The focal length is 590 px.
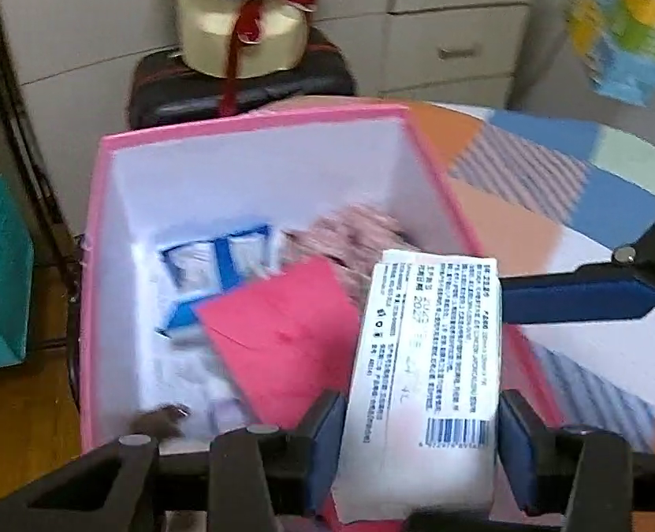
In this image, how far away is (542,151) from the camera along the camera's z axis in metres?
0.553

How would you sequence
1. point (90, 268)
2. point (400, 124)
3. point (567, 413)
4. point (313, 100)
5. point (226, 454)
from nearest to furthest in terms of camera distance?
point (226, 454) < point (90, 268) < point (567, 413) < point (400, 124) < point (313, 100)

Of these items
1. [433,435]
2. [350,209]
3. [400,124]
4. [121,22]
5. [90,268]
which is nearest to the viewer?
[433,435]

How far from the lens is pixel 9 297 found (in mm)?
922

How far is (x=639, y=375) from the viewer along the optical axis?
0.376m

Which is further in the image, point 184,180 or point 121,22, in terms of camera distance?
point 121,22

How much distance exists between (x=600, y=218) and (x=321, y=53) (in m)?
0.585

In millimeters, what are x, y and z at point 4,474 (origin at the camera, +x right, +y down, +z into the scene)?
(-638, 392, 962)

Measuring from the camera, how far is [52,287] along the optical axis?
120.5cm

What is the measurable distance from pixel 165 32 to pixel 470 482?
0.975 metres

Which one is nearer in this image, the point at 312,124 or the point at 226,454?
the point at 226,454

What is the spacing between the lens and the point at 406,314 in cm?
16.9

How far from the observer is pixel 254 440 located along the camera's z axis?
10.7 cm

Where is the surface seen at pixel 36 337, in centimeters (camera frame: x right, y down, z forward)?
(-61.5, 14.7, 112.1)

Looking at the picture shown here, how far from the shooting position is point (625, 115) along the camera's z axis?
3.144 feet

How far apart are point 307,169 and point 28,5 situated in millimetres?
714

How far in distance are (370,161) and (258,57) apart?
47.7 cm

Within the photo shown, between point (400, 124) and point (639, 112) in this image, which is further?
point (639, 112)

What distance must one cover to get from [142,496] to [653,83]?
0.955m

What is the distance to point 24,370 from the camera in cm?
110.9

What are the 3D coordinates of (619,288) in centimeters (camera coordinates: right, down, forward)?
(8.9, 0.7, 16.4)

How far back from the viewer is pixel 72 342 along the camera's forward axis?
969 mm

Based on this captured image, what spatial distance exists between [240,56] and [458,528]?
77.2cm
